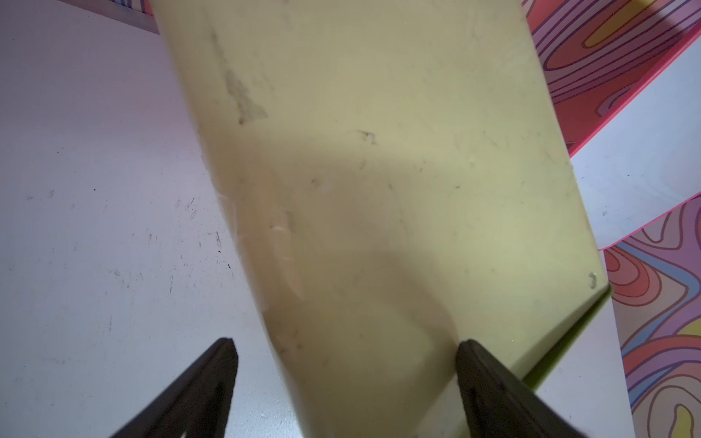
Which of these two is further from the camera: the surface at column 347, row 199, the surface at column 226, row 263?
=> surface at column 226, row 263
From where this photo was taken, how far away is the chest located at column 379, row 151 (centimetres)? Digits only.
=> 9
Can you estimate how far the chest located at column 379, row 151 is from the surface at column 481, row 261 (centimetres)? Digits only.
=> 7
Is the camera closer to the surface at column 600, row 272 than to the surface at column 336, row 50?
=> no
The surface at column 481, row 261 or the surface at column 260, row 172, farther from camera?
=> surface at column 481, row 261
